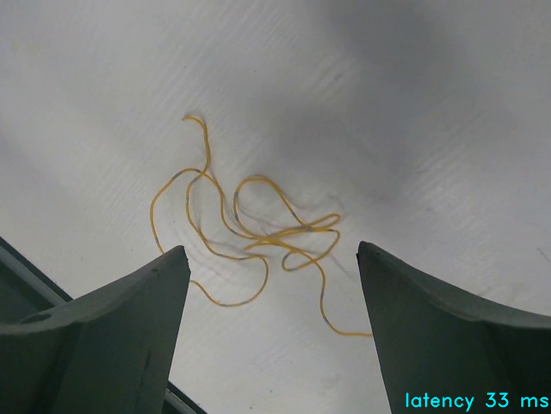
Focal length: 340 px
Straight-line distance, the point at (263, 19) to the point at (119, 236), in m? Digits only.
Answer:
0.162
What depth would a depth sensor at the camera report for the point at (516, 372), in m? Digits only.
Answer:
0.055
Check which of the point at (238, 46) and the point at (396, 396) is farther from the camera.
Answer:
point at (238, 46)
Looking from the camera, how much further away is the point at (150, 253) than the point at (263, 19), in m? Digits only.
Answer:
0.071
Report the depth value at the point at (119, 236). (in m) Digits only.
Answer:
0.226
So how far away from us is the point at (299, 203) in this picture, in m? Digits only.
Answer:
0.187
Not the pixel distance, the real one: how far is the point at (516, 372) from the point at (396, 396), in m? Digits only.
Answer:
0.061
